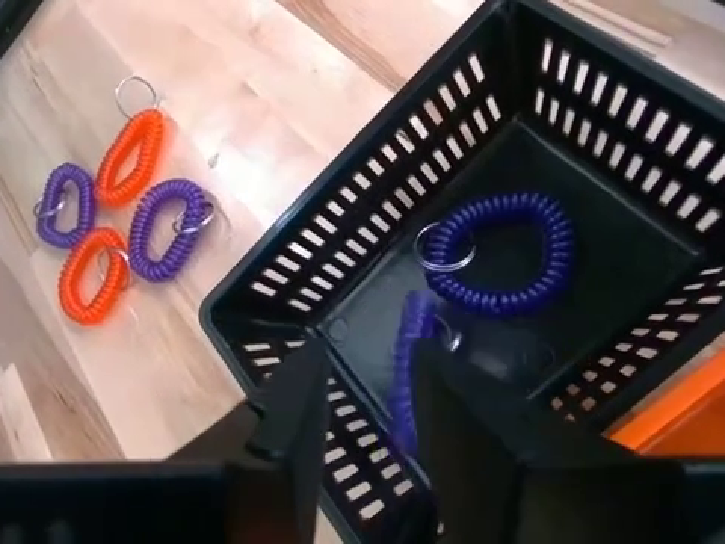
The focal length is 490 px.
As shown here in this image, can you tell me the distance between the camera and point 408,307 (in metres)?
0.200

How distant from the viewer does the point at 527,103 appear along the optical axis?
7.37 inches

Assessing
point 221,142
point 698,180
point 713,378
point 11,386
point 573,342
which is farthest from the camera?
point 11,386

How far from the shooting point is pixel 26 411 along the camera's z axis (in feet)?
0.897

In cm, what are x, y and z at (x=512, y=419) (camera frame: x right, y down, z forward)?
(2.1, 2.0, 6.9)

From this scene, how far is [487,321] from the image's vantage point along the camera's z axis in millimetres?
189

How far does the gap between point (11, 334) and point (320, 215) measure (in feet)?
0.798

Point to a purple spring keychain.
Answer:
(411,363)

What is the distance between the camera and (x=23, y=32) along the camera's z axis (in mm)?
356

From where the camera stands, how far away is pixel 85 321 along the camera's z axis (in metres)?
0.265

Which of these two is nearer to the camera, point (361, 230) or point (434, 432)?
point (434, 432)

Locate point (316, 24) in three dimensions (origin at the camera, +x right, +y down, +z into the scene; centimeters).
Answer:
(-2.4, -12.8, 25.4)

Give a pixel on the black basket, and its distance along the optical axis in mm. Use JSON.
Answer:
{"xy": [336, 244], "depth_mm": 190}

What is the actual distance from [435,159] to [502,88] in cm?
3.4

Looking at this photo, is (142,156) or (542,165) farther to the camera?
(142,156)

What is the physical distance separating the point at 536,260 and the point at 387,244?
5.8cm

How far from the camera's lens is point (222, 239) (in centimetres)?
24.6

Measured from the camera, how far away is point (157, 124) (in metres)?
0.275

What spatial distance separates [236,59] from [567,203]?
0.192 m
